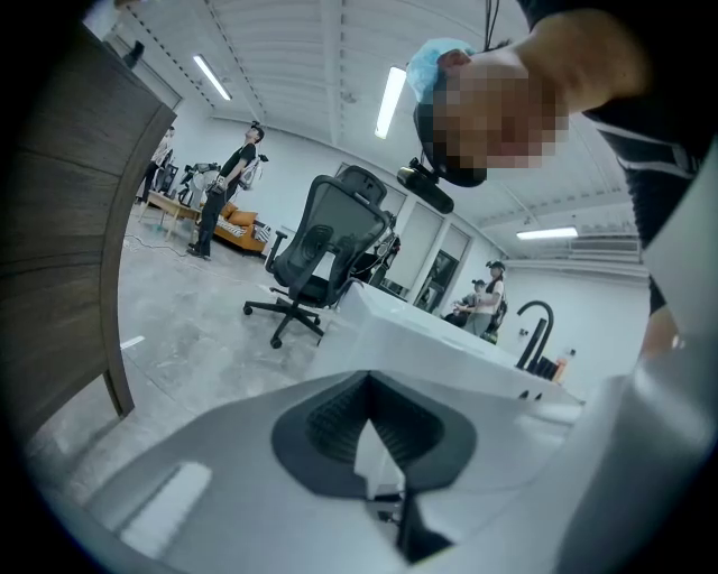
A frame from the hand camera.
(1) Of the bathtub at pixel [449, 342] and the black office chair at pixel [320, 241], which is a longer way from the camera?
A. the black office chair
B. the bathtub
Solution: A. the black office chair
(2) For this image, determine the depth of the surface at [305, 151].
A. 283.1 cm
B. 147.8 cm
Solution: A. 283.1 cm
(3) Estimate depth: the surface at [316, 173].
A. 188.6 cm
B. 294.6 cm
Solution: B. 294.6 cm
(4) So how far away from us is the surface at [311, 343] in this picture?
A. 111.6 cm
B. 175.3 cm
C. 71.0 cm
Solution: A. 111.6 cm
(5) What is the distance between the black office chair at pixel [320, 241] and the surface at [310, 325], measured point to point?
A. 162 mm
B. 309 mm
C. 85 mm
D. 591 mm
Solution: D. 591 mm
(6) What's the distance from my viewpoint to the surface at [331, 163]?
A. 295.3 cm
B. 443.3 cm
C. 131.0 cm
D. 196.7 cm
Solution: A. 295.3 cm
